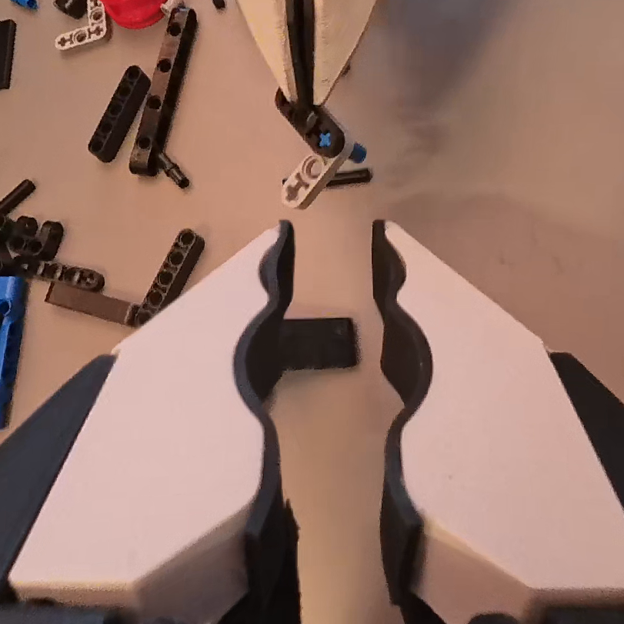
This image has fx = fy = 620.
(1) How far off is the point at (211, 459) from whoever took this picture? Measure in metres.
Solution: 0.078
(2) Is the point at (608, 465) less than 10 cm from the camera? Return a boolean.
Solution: True
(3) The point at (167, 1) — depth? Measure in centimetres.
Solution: 25.3
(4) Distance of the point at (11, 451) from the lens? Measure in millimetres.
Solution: 81
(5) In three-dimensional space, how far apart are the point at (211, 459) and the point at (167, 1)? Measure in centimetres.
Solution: 23.2
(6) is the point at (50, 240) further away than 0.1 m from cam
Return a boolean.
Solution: True
